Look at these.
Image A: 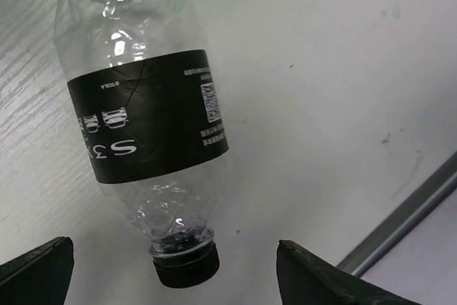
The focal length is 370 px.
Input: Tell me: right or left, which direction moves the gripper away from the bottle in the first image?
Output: right
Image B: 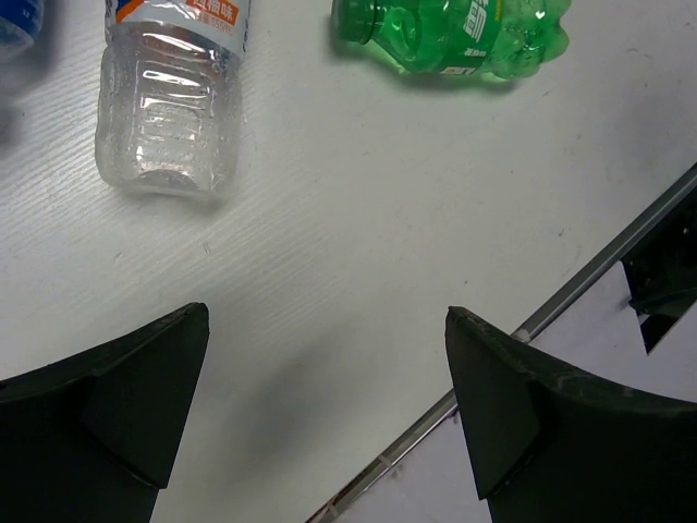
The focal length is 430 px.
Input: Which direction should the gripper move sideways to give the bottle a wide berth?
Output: left
